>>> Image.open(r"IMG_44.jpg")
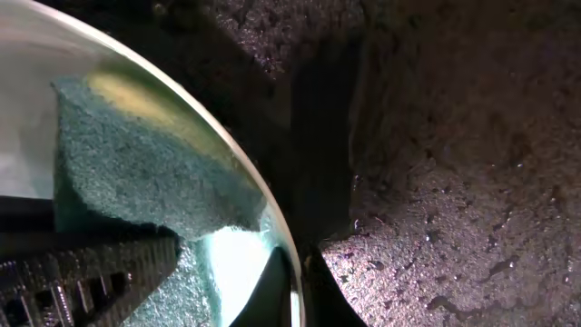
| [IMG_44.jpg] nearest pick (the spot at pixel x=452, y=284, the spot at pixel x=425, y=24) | spot at pixel x=425, y=24 |
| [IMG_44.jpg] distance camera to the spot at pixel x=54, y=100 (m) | 0.101 |
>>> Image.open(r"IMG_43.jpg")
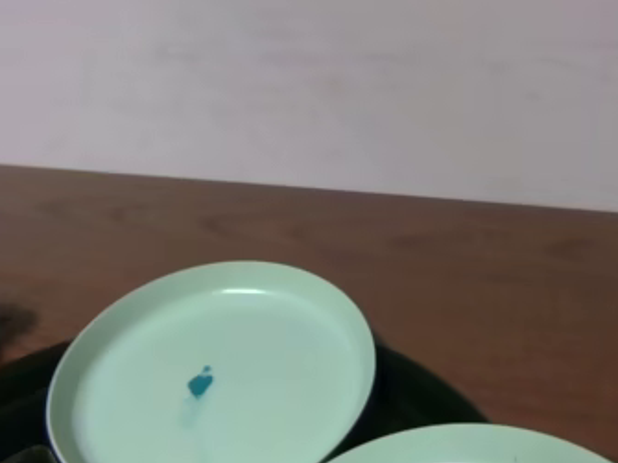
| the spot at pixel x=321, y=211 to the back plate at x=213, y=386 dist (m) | 0.287 |
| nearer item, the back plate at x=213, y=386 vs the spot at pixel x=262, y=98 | back plate at x=213, y=386 |
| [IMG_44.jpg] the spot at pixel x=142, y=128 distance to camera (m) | 0.093 |
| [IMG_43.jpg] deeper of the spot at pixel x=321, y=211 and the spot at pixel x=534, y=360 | spot at pixel x=321, y=211 |
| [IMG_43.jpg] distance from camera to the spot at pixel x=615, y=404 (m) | 0.339 |
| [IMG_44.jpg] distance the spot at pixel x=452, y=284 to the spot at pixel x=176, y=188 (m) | 0.101 |
